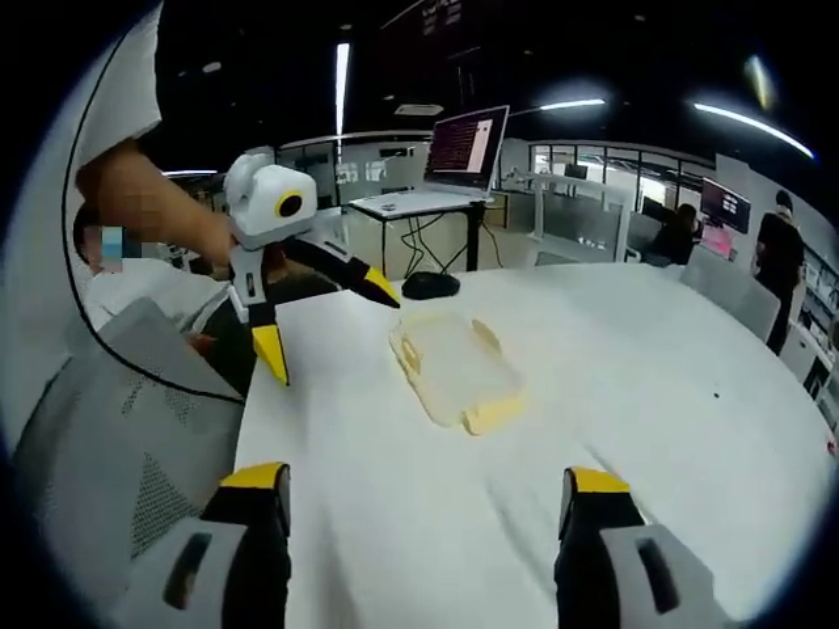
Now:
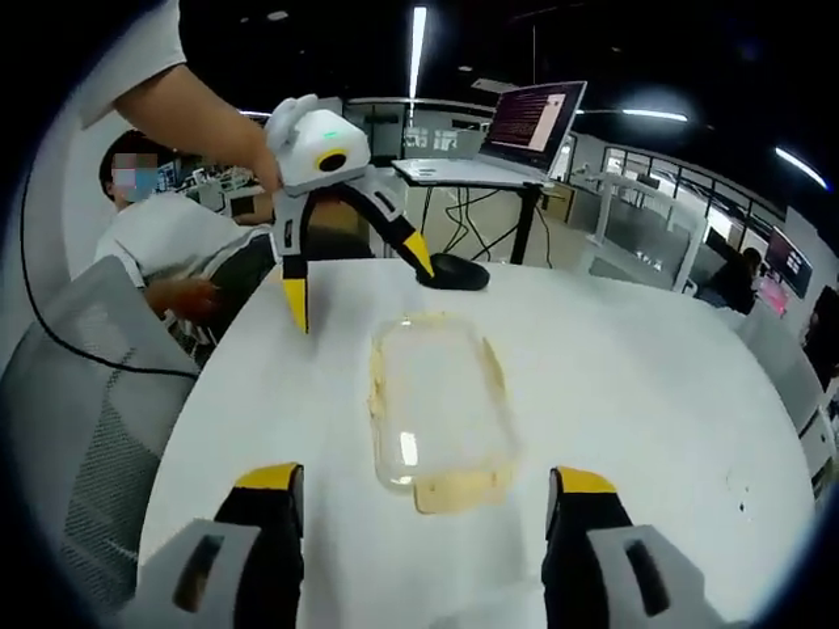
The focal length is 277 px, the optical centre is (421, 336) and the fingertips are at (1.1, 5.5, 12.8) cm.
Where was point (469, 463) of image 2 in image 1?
[490, 397]
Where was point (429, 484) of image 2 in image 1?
[473, 410]
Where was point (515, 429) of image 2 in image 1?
[515, 371]
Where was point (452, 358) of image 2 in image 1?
[453, 339]
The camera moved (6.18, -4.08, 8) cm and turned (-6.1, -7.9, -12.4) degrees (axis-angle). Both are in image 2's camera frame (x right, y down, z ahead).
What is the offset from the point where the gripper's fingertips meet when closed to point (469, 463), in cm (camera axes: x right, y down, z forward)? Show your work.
Same point in image 1: (490, 397)
Lens distortion: too large to triangulate
Depth ≈ 18.2 cm
Right of the camera ≈ 3.5 cm
Down from the camera ≈ 9.2 cm
Offset = (right, down, depth) − fingertips = (3.5, 9.2, 18.2) − (1.1, 5.5, 12.8) = (2.4, 3.7, 5.4) cm
Between the fingers? no
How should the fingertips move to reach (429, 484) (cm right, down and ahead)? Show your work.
Same point in image 1: (473, 410)
Lens distortion: too large to triangulate
Depth ≈ 16.7 cm
Right of the camera ≈ 0.5 cm
Down from the camera ≈ 10.0 cm
Offset = (right, down, depth) − fingertips = (0.5, 10.0, 16.7) − (1.1, 5.5, 12.8) = (-0.6, 4.5, 3.9) cm
Between the fingers? no
